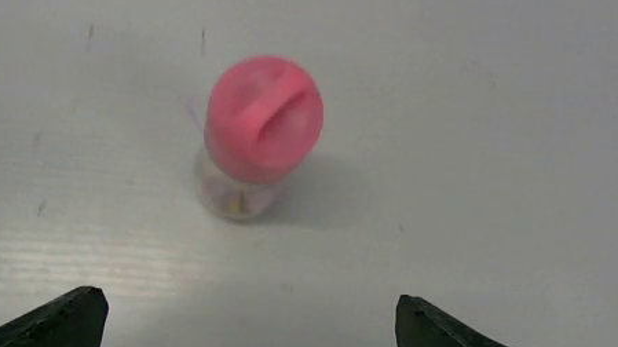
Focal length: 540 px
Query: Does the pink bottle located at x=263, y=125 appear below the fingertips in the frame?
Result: No
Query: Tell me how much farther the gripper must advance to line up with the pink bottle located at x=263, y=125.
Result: 6.4 cm
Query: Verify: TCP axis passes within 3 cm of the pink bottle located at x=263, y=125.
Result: Yes
